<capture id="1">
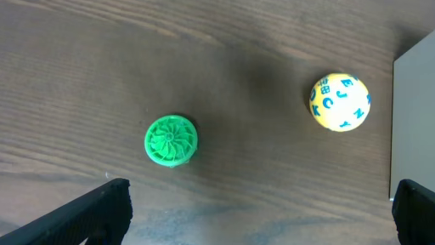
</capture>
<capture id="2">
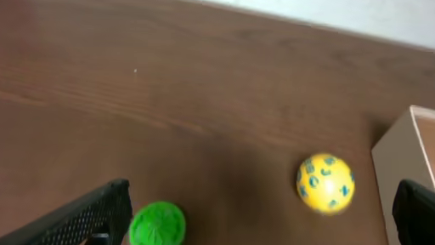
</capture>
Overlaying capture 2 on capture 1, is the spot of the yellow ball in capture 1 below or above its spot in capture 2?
above

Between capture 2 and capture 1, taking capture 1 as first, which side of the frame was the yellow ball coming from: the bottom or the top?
the top

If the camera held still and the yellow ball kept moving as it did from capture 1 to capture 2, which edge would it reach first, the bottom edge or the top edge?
the bottom edge

